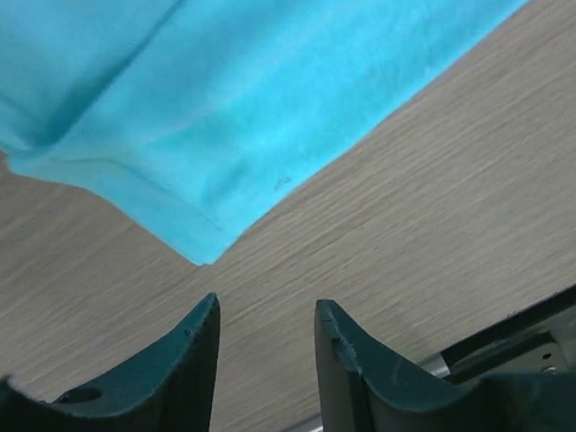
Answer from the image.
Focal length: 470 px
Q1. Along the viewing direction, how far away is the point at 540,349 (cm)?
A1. About 32.0 cm.

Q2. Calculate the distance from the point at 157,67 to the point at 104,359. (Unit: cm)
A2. About 17.2 cm.

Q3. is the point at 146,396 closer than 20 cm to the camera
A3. Yes.

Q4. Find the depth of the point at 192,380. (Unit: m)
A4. About 0.093 m.

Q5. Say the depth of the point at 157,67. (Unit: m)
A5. About 0.175 m.

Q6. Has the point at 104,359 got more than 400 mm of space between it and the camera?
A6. No.

